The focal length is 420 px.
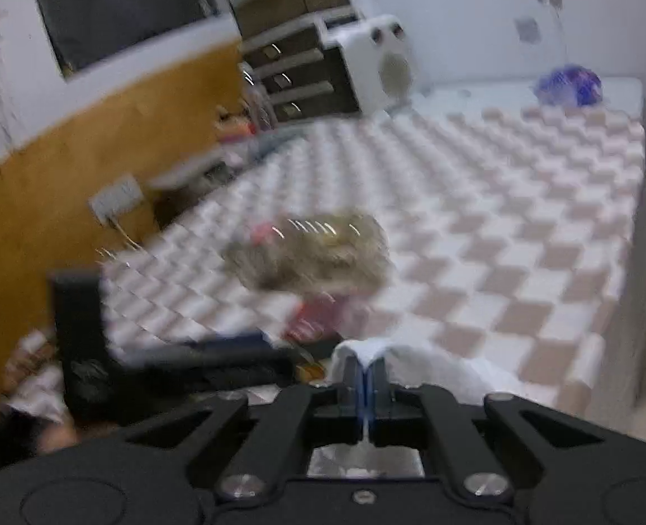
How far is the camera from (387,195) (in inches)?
21.83

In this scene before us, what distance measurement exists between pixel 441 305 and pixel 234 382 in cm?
18.8

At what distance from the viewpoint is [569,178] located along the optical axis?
16.57 inches

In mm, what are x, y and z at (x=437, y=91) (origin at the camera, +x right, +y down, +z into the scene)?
(291, -451, 999)

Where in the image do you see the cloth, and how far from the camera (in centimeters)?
[527, 222], 38.5 centimeters

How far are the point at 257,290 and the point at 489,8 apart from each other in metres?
0.870

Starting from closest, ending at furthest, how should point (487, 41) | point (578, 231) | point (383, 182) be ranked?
point (578, 231), point (383, 182), point (487, 41)

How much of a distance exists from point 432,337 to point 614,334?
14.4 centimetres

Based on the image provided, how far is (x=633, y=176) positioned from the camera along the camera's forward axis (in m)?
0.366

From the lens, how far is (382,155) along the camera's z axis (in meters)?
0.699

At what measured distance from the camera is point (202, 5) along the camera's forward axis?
1340 millimetres

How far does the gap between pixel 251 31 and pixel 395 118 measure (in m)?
0.591

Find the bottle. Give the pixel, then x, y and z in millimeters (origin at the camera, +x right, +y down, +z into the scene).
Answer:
(312,252), at (-10, -9, 397)

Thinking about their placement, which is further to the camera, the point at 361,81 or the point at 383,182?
the point at 361,81

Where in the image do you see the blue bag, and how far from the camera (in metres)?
(569, 86), 0.586 metres

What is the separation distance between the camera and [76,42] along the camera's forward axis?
1.048m

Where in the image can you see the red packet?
(317, 314)

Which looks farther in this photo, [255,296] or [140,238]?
[140,238]

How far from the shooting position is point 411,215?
48.6cm

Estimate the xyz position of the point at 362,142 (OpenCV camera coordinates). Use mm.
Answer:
(76, -238, 800)

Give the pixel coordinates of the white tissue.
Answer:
(415, 367)

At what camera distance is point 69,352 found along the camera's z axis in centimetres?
18.7
